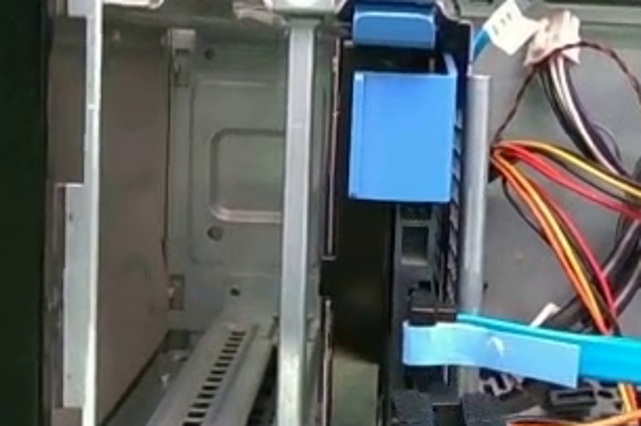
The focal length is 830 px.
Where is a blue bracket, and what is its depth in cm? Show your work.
Location: (486, 343)
Opposite edges: (544, 381), (550, 329)
Span in pixels = √((550 − 544)² + (381 − 329)²) = 52 px
True span ≈ 1.0 cm
Distance from the camera = focal length × true span / span in pixels = 830 × 1.0 / 52 = 16.0 cm
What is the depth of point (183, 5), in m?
0.187
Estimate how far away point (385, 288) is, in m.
0.174
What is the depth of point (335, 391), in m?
0.176
